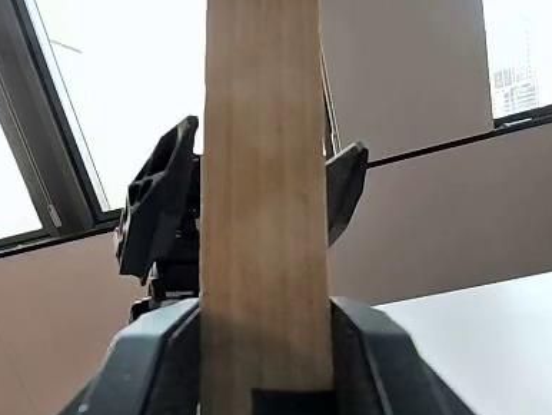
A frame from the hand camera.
Input: Does the spot at pixel (481, 294) or the wooden bar seen at (263, 133) sit farther from the camera?
(1) the wooden bar seen at (263, 133)
(2) the spot at pixel (481, 294)
Output: 2
Input: Tell me which of the spot at pixel (30, 3) and the spot at pixel (495, 345) is more distant from the lens.
(1) the spot at pixel (495, 345)
(2) the spot at pixel (30, 3)
Output: 2
Input: If you stretched a string from the wooden bar seen at (263, 133) straight to the spot at pixel (252, 92), how long would it be? Report lengths in mm.
Output: 11mm
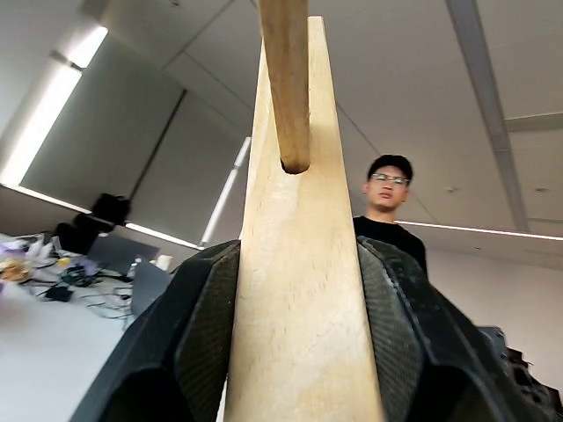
Input: Does the spot at pixel (37, 281) or the leg seen at (303, 201) sit farther from the camera?
(1) the leg seen at (303, 201)
(2) the spot at pixel (37, 281)
Output: 2
Input: Tell me which of the spot at pixel (313, 130) and the spot at pixel (293, 301) is more distant from the lens.
(1) the spot at pixel (293, 301)
(2) the spot at pixel (313, 130)
Output: 2
Input: If you stretched a string from the leg seen at (303, 201) straight to the spot at pixel (300, 221), how long would it be? Report lengths in mm.
Output: 8mm
